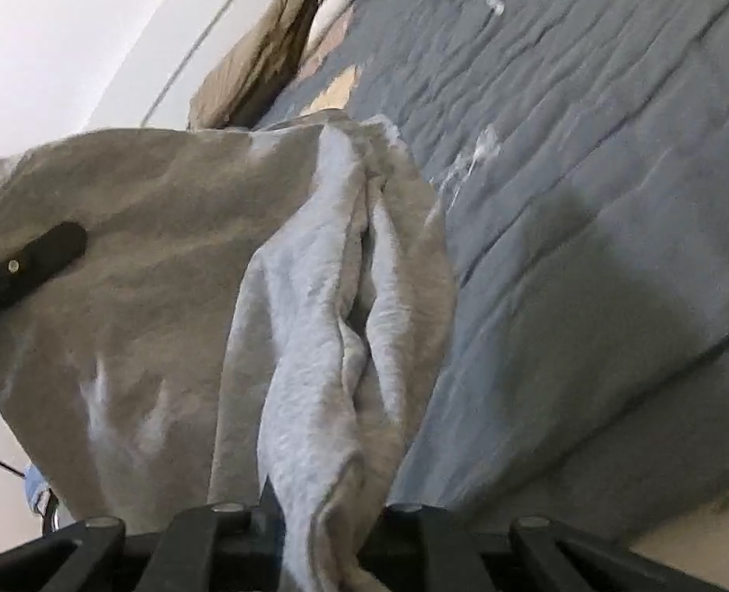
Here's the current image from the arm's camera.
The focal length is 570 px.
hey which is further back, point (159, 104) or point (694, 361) Point (159, 104).
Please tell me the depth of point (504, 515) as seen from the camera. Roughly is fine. Roughly 27cm.
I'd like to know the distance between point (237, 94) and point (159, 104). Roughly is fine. Roughly 55cm.
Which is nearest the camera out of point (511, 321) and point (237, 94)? Point (511, 321).
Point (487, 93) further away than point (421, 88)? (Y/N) N.
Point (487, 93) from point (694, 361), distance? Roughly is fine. Roughly 37cm.
